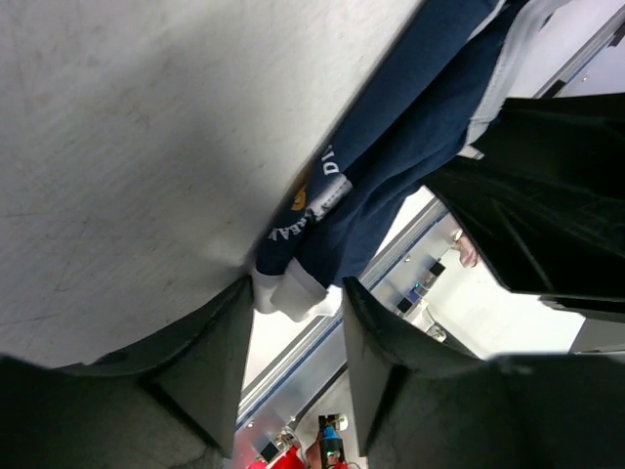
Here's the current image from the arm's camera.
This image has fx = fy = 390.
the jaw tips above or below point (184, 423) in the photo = above
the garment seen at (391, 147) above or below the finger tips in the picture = above
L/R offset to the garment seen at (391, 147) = right: 3 cm
